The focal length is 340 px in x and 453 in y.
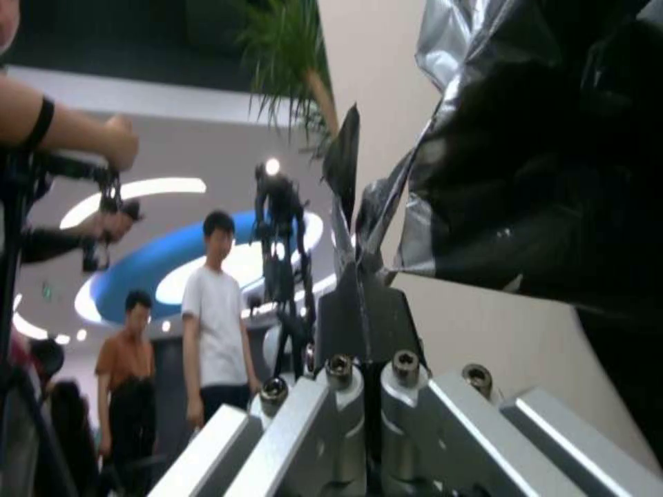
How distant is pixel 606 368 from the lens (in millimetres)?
249

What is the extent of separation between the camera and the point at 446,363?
1.420ft

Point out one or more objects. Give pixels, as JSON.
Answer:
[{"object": "film", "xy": [538, 172]}]
